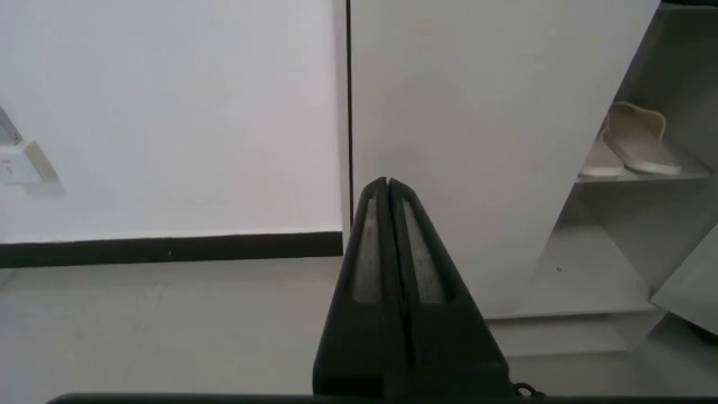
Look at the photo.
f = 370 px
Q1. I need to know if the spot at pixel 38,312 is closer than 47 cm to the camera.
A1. No.

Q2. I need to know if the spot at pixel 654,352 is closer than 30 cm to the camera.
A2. No.

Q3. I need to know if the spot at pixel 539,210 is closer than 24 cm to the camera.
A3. No.

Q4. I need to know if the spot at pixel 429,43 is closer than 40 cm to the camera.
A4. Yes.

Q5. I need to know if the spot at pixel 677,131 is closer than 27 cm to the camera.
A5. No.

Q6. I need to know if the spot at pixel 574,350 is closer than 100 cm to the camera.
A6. Yes.

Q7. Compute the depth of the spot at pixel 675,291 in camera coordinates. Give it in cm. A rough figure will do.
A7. About 49 cm.

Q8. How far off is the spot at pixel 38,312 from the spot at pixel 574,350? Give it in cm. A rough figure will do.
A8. About 97 cm.

